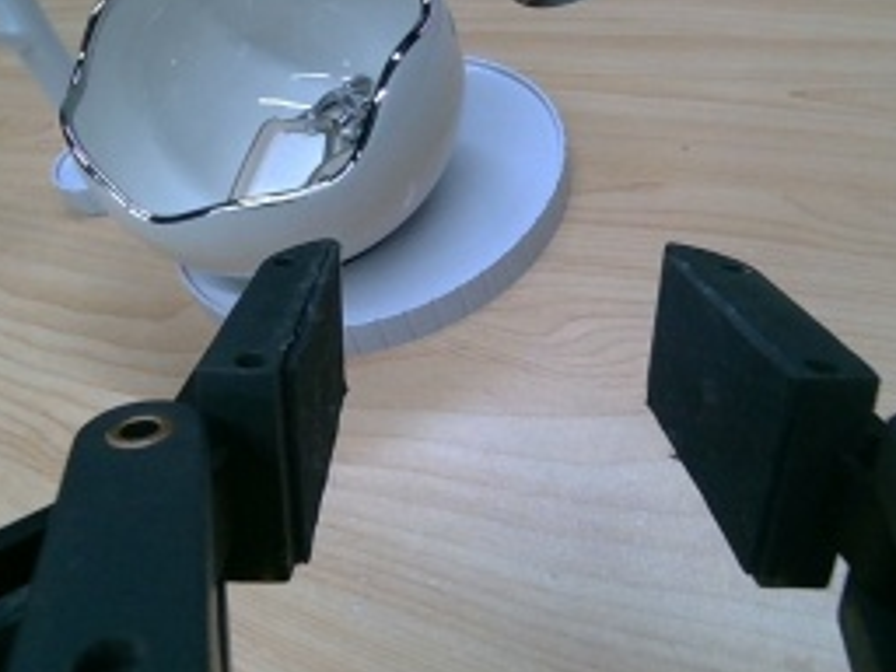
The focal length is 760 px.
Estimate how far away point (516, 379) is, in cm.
24.7
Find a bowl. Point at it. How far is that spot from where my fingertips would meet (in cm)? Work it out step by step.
Where the fingertips would meet: pixel (495, 334), depth ≈ 11.2 cm
Bowl: pixel (260, 106), depth ≈ 31.5 cm
Forward = object depth - fingertip depth = 31.5 - 11.2 = 20.3 cm
Right of the fingertips ≈ -8.1 cm
Down from the fingertips ≈ -8.0 cm
Total distance = sqrt(forward^2 + right^2 + down^2) = sqrt(20.3^2 + (-8.1)^2 + (-8.0)^2) = 23.3 cm
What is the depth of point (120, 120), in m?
0.28
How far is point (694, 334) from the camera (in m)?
0.09
